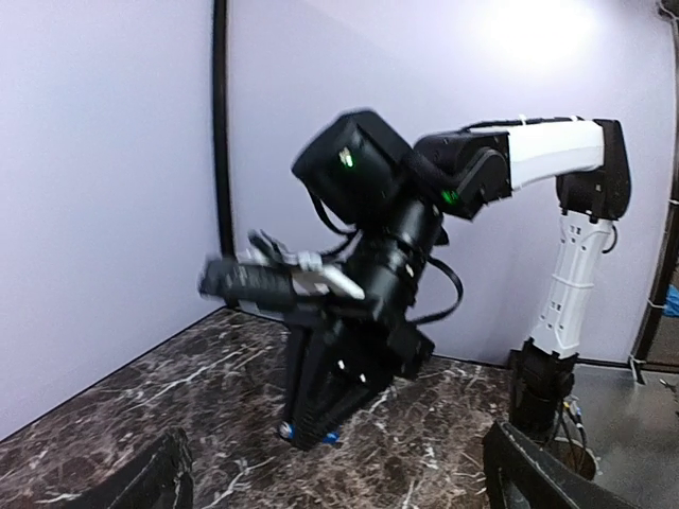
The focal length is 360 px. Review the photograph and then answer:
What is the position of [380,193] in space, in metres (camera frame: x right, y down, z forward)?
(0.034, -0.042, 0.243)

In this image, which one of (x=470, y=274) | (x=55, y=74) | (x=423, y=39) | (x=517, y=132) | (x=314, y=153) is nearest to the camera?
(x=314, y=153)

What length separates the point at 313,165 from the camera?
23.7 centimetres

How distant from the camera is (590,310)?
0.596m

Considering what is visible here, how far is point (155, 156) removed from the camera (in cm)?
70.5

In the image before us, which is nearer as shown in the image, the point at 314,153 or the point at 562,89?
the point at 314,153

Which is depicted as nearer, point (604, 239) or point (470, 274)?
point (604, 239)

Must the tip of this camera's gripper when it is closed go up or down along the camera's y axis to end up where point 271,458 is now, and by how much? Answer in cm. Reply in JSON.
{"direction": "down", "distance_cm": 23.3}

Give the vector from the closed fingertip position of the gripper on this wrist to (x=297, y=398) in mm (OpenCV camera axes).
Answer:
(-23, 36, 125)

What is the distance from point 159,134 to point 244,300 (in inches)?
26.45

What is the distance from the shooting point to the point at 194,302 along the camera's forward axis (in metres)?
0.872

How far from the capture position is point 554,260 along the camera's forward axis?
1.998ft

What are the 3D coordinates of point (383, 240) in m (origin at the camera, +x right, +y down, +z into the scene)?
(0.037, -0.011, 0.251)

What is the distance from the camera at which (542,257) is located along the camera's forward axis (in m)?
0.618

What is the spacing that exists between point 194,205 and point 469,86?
665mm

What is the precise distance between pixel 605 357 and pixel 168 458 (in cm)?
82.9

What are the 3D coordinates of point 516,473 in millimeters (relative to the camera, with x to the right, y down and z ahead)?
(45, 53, 70)

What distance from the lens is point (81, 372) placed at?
1.895ft

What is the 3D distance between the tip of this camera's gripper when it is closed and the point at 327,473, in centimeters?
41.5

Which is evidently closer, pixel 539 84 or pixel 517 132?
pixel 517 132

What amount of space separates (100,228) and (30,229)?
0.151 m

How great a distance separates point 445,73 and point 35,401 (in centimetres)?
98.1

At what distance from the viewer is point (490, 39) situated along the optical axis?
544mm

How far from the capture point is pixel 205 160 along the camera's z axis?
847 millimetres

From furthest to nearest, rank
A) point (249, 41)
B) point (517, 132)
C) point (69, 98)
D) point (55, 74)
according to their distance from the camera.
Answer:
point (249, 41)
point (69, 98)
point (55, 74)
point (517, 132)

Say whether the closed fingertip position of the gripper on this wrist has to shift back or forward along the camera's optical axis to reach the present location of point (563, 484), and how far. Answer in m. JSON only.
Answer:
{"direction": "back", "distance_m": 0.038}

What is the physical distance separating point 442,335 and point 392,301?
0.594 metres
